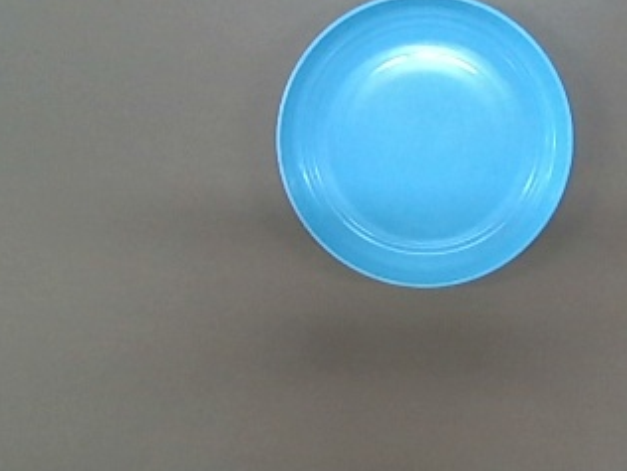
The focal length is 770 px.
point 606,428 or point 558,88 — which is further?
point 606,428

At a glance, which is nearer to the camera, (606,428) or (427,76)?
(427,76)

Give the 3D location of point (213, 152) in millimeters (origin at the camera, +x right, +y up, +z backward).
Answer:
(-69, 59, -554)

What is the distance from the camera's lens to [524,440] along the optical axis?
1.878ft

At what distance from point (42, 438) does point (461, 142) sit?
398 millimetres

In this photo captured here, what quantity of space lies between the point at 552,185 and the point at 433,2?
14.4 centimetres

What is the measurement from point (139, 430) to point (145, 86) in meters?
0.263

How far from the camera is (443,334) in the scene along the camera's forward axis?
56.2 centimetres

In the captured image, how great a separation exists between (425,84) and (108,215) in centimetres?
24.7

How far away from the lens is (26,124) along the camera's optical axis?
22.45 inches

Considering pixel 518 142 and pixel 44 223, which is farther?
pixel 44 223

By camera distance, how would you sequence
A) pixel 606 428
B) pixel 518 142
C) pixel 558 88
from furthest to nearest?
pixel 606 428, pixel 518 142, pixel 558 88

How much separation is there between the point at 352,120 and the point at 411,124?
0.134 feet

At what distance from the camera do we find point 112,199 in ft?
1.885

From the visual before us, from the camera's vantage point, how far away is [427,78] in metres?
0.515

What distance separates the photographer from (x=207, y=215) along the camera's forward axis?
1.860ft

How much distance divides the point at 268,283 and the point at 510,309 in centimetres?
17.8

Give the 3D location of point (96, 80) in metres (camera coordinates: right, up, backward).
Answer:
(-0.149, 0.108, -0.555)

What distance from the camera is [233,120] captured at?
0.547m

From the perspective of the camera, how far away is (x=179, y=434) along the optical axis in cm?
61.3

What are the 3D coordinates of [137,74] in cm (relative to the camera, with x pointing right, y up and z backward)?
(-12.0, 11.1, -54.9)

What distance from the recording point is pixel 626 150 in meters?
0.509

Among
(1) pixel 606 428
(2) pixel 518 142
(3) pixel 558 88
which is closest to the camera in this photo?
(3) pixel 558 88
